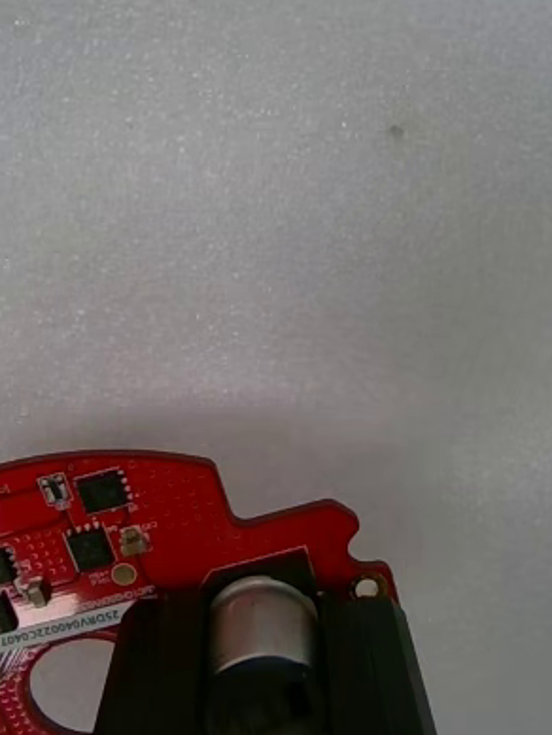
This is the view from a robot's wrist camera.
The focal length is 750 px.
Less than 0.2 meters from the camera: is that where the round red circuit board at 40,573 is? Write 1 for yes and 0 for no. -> 1
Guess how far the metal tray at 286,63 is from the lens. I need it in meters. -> The camera is 0.116 meters from the metal tray at 286,63.
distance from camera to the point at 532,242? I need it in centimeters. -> That's 13.1 centimeters.
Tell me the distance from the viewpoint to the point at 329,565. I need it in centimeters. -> I'd say 11.3 centimeters.
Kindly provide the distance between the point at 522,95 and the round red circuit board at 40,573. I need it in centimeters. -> Close to 10.7 centimeters.
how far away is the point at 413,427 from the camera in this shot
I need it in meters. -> Roughly 0.143 meters from the viewpoint.
